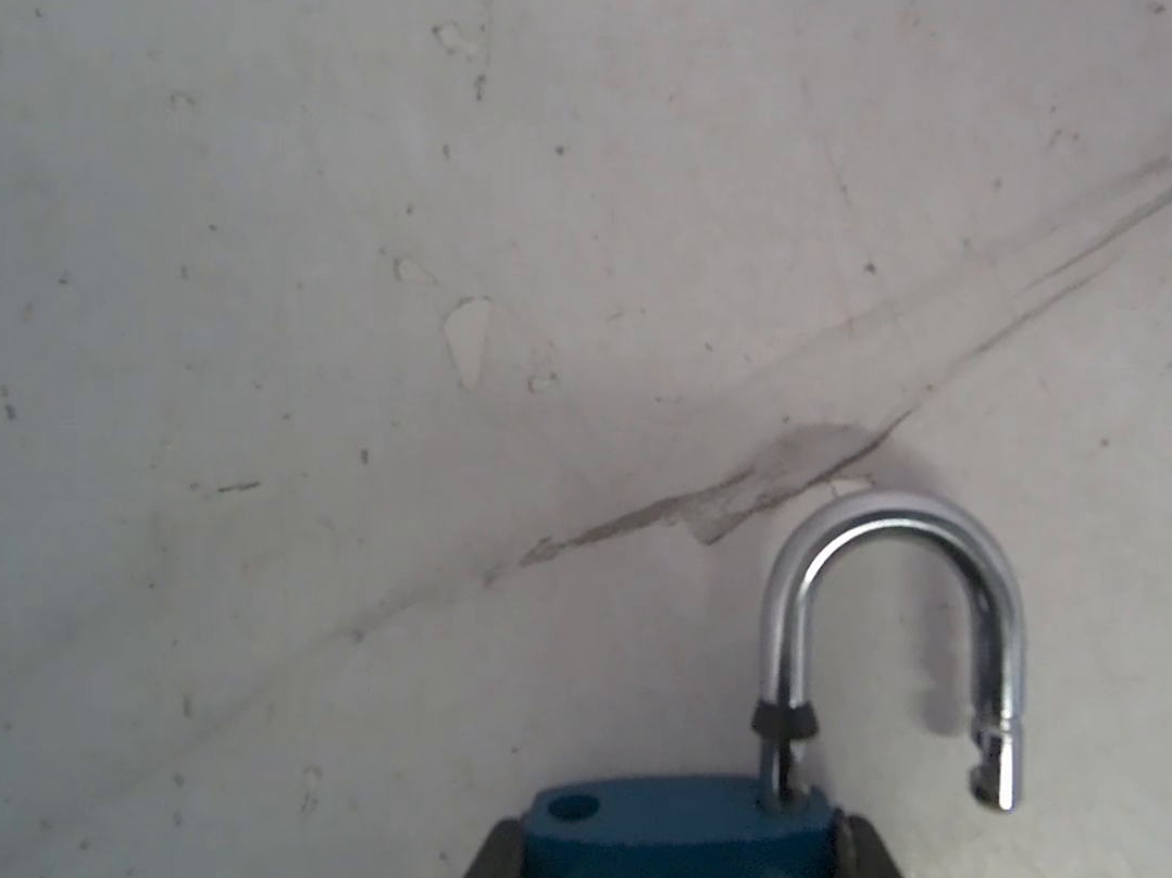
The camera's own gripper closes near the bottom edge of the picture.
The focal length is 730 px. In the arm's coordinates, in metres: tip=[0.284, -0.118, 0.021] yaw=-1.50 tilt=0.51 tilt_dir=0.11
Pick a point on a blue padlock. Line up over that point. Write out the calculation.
Blue padlock: pixel (677, 873)
Going straight down, the gripper lands at: (679, 872)
Gap right in the picture: about 0.000 m
Gap up in the picture: about 0.006 m
Picture right, in the arm's axes = (cos(yaw), sin(yaw)) = (cos(-1.50), sin(-1.50)) = (0.071, -0.997)
Picture up, in the arm's axes = (-sin(yaw), cos(yaw)) = (0.997, 0.071)
Move = gap right * picture right + gap up * picture up = 0.000 * (0.071, -0.997) + 0.006 * (0.997, 0.071) = (0.006, 0.000) m
New position = tip + move = (0.284, -0.118) + (0.006, 0.000) = (0.290, -0.118) m
Length of the move = sqrt(0.006^2 + 0.000^2) = 0.006 m
Lined up already (within 0.02 m)? 0.006 < 0.02, so yes
